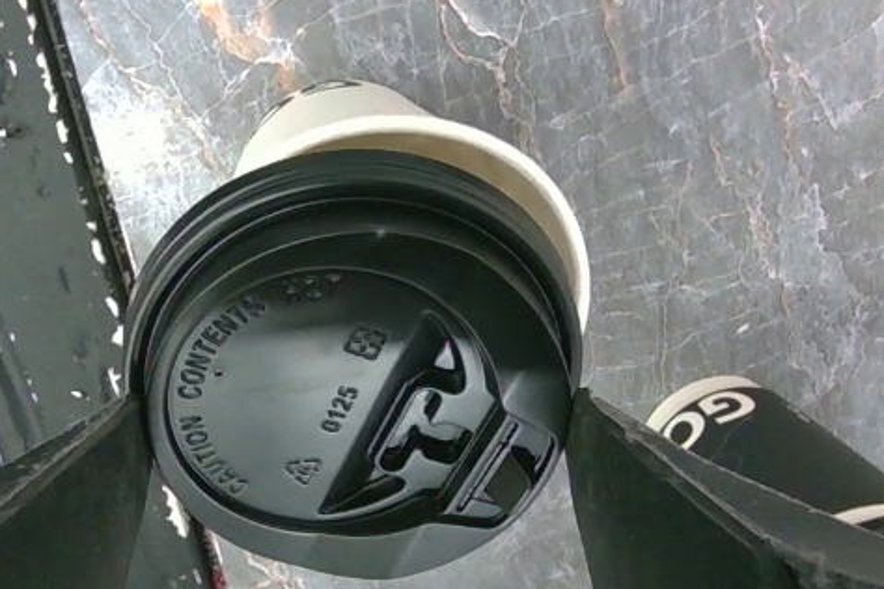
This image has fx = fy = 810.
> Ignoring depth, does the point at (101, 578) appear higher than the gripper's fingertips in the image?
No.
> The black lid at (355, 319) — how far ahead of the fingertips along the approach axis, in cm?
0.6 centimeters in the pointing direction.
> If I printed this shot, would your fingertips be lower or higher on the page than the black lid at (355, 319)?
The fingertips are lower in the shot.
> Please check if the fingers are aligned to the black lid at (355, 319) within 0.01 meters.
No
